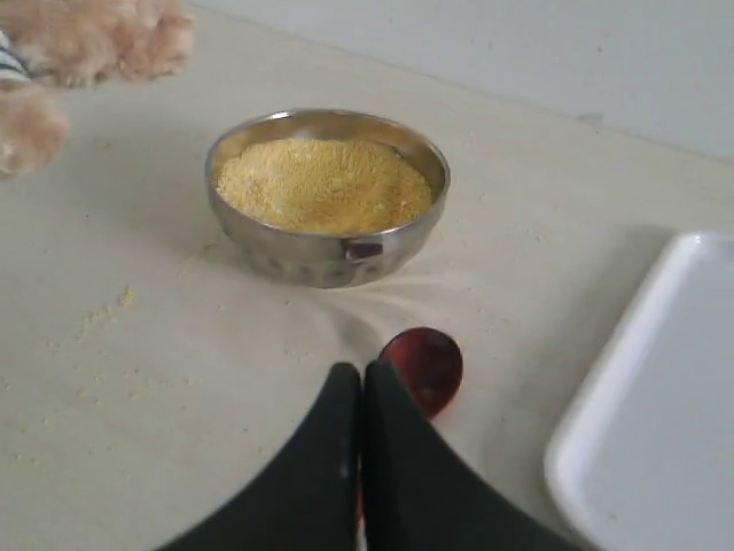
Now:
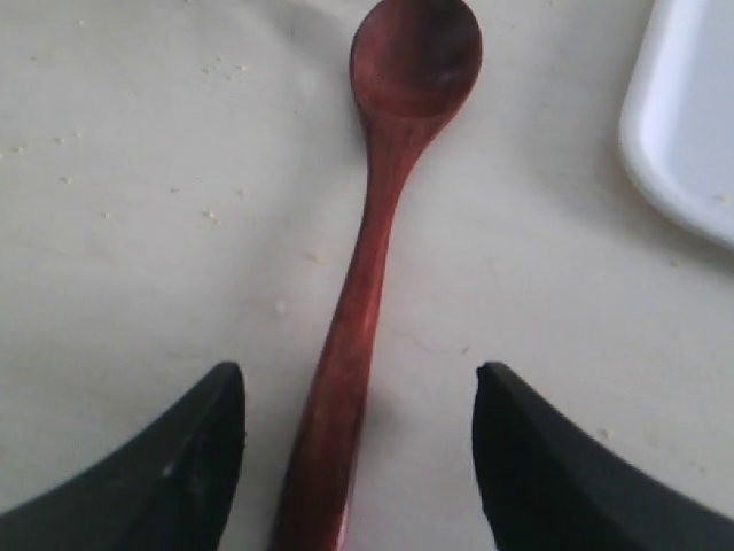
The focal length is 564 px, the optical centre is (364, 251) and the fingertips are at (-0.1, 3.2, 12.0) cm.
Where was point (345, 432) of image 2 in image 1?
out of view
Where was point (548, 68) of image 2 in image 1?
[511, 394]
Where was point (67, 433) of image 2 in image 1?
out of view
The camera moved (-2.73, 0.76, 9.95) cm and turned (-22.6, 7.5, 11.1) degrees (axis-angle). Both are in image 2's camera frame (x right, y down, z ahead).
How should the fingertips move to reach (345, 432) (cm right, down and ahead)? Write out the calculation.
In image 1: out of view, so can't triangulate
Depth by eye ≈ 13.4 cm
Right of the camera = (x - centre x) · depth / focal length = (345 - 364) · 13.4 / 564 = -0.5 cm
Down from the camera = (y - centre y) · depth / focal length = (432 - 251) · 13.4 / 564 = 4.3 cm
From the fingertips = (right, down, depth) - fingertips = (-0.5, 4.3, 13.4) - (-0.1, 3.2, 12.0) = (-0.4, 1.1, 1.4) cm
Between the fingers? maybe
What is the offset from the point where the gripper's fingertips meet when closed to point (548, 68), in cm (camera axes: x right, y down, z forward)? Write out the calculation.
In image 1: (511, 394)
Lens distortion: small
Without the rotation = (511, 394) rotated by (22.6, -7.5, -11.1) degrees = (435, 145)
Disparity in x = 435 - 548 = -113 px
Pixels from centre = 435 - 364 = 71 px
Depth = (focal length · move right - pixels from centre · move ahead) / disparity = (564 · (-2.73) - 71 · 9.95) / (-113) = (-1539.72 - 706.45) / (-113) = -2246.17 / (-113) = 19.9 cm
Right of the camera = (x - centre x) · depth / focal length = (548 - 364) · 19.9 / 564 = 6.5 cm
Down from the camera = (y - centre y) · depth / focal length = (68 - 251) · 19.9 / 564 = -6.5 cm
From the fingertips = (right, down, depth) - fingertips = (6.5, -6.5, 19.9) - (-0.1, 3.2, 12.0) = (6.6, -9.7, 7.9) cm
Between the fingers? no
